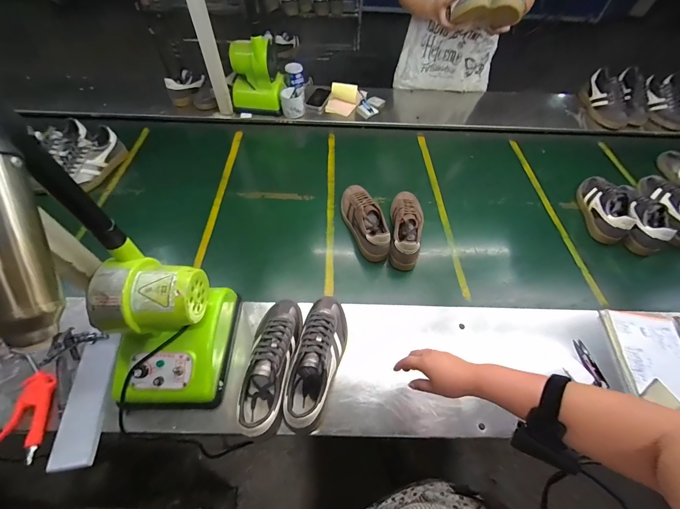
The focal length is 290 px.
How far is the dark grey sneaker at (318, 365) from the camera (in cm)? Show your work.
Edge pixels: (335, 299), (295, 432)
Physical size across the line of sight ~ 27.4 cm
Apparent size = sqrt((335 - 295)**2 + (432 - 299)**2) = 139 px
Depth = focal length * physical size / apparent size = 290 * 27.4 / 139 = 57.2 cm
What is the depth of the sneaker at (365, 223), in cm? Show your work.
Edge pixels: (347, 187), (386, 259)
Physical size across the line of sight ~ 23.2 cm
Apparent size = sqrt((386 - 347)**2 + (259 - 187)**2) = 82 px
Depth = focal length * physical size / apparent size = 290 * 23.2 / 82 = 82.0 cm
